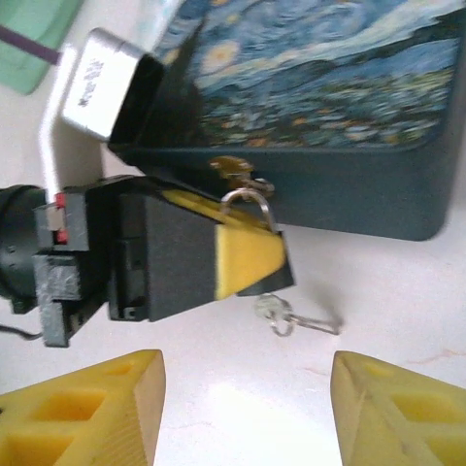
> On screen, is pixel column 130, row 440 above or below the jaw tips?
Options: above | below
below
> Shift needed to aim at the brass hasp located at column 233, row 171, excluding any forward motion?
left: 7 mm, up: 19 mm
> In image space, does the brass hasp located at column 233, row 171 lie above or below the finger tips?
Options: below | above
above
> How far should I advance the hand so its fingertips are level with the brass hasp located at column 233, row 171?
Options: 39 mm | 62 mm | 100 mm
100 mm
